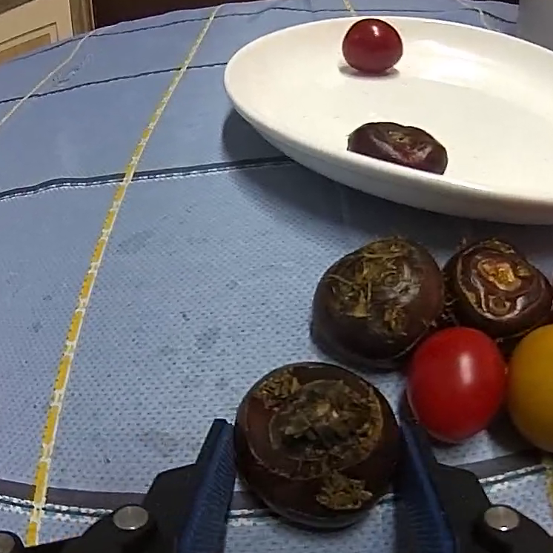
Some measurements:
1. What's the depth to the white plate?
0.230 m
2. What's the depth to the chestnut near (314, 428)?
0.105 m
3. Please work out how wide the chestnut near (314, 428) is.
0.043 m
